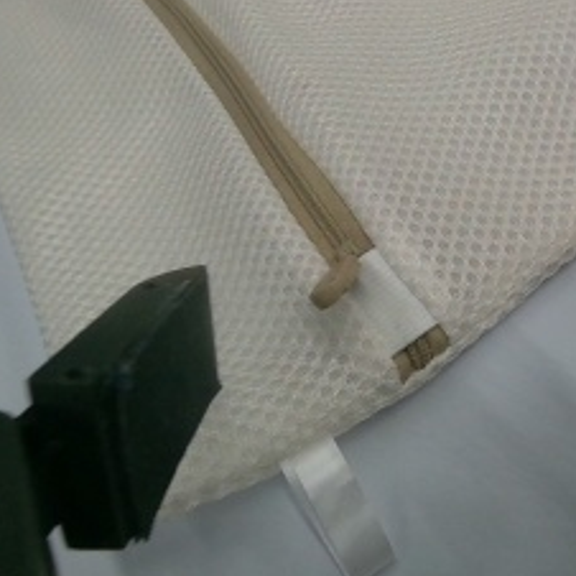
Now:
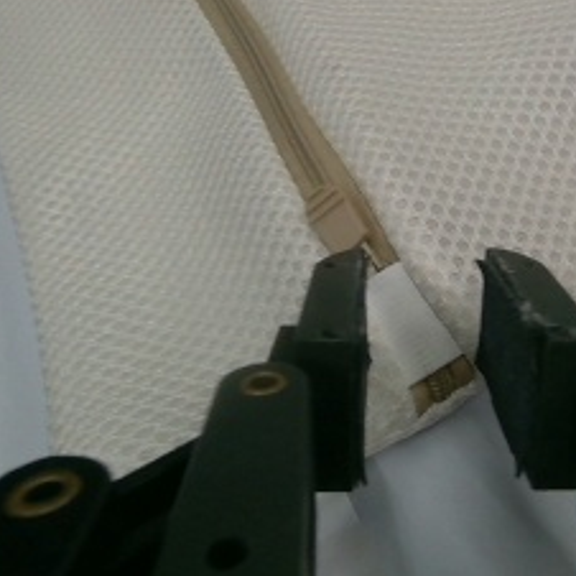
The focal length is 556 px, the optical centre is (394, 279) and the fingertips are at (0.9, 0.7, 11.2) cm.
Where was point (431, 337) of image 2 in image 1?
[408, 311]
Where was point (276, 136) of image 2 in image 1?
[255, 148]
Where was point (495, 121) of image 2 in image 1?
[452, 122]
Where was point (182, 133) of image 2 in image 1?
[167, 154]
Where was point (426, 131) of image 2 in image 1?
[391, 134]
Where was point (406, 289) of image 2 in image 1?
[383, 270]
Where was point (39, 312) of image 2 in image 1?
[44, 320]
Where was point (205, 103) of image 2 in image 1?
[187, 125]
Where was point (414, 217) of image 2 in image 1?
[385, 209]
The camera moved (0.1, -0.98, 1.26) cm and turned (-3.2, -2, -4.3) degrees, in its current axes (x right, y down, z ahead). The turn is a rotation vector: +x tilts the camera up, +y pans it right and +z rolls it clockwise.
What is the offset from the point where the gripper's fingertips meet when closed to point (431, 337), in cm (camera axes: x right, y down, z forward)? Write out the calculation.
Match in image 1: (408, 311)
Lens distortion: small
Corrected for the turn = (408, 311) rotated by (3.2, 2, 4.3) degrees = (426, 282)
Parallax in y = 282 − 337 = -55 px
Pixels from centre = 282 − 279 = 3 px
Depth = (focal length × move down − pixels from centre × move ahead) / parallax = (556 × (-0.98) − 3 × 1.26) / (-55) = (-544.88 − 3.78) / (-55) = -548.66 / (-55) = 10.0 cm
Right of the camera = (x − centre x) × depth / focal length = (431 − 394) × 10.0 / 556 = 0.7 cm
Down from the camera = (y − centre y) × depth / focal length = (337 − 279) × 10.0 / 556 = 1.0 cm
From the fingertips = (right, down, depth) − fingertips = (0.7, 1.0, 10.0) − (0.9, 0.7, 11.2) = (-0.2, 0.3, -1.2) cm
Would the fingertips close on that exact spot? yes
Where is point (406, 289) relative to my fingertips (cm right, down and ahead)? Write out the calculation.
Match in image 1: (383, 270)
Lens distortion: small
Corrected for the turn = (383, 270) rotated by (3.2, 2, 4.3) degrees = (404, 239)
Parallax in y = 239 − 289 = -50 px
Pixels from centre = 239 − 279 = -40 px
Depth = (focal length × move down − pixels from centre × move ahead) / parallax = (556 × (-0.98) − (-40) × 1.26) / (-50) = (-544.88 − (-50.4)) / (-50) = -494.48 / (-50) = 9.9 cm
Right of the camera = (x − centre x) × depth / focal length = (406 − 394) × 9.9 / 556 = 0.2 cm
Down from the camera = (y − centre y) × depth / focal length = (289 − 279) × 9.9 / 556 = 0.2 cm
From the fingertips = (right, down, depth) − fingertips = (0.2, 0.2, 9.9) − (0.9, 0.7, 11.2) = (-0.7, -0.5, -1.3) cm
Would the fingertips close on that exact spot? yes
